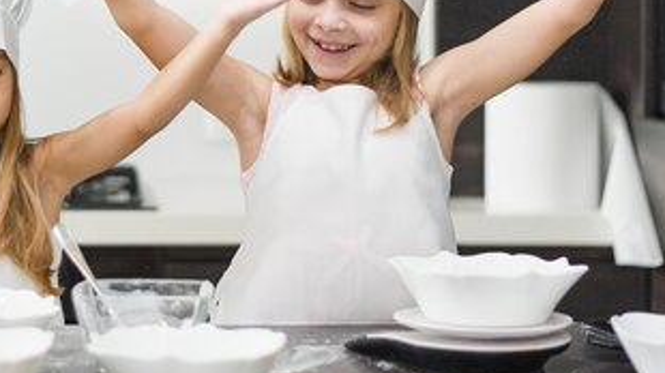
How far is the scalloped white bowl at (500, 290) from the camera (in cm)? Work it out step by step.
Edge pixels: (391, 265), (587, 269)
True span ≈ 16.3 cm
Span in pixels = √((587 − 391)² + (269 − 265)²) = 196 px
Focal length ≈ 1660 px
Distance = focal length × true span / span in pixels = 1660 × 16.3 / 196 = 138.1 cm
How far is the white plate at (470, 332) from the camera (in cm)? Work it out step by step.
Edge pixels: (394, 321), (572, 325)
True span ≈ 14.7 cm
Span in pixels = √((572 − 394)² + (325 − 321)²) = 178 px
Distance = focal length × true span / span in pixels = 1660 × 14.7 / 178 = 137.1 cm
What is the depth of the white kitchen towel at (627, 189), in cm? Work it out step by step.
Edge pixels: (601, 90), (650, 268)
True span ≈ 32.7 cm
Span in pixels = √((650 − 601)² + (268 − 90)²) = 185 px
Distance = focal length × true span / span in pixels = 1660 × 32.7 / 185 = 293.4 cm
